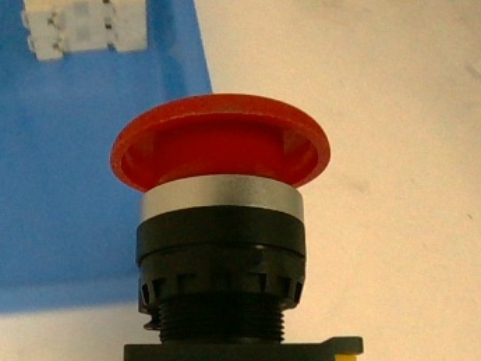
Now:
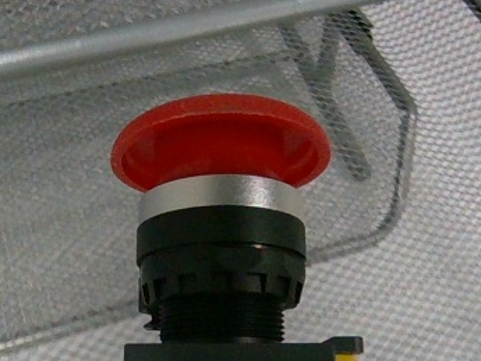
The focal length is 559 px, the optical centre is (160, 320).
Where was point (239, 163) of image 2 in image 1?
moved
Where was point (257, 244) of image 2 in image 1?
moved
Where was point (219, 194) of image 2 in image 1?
moved
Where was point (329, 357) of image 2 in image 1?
on the gripper
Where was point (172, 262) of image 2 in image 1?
moved
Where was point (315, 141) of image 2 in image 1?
on the gripper
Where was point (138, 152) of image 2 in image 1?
on the gripper
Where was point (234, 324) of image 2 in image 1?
moved
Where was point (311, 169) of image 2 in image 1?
on the gripper
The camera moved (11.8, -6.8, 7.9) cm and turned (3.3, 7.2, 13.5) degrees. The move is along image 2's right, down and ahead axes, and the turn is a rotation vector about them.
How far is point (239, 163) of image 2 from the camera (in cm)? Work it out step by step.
Match in image 1: it moved, so can't triangulate
Depth ≈ 8.6 cm
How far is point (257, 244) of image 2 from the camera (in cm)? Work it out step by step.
Match in image 1: it moved, so can't triangulate
Depth ≈ 8.4 cm
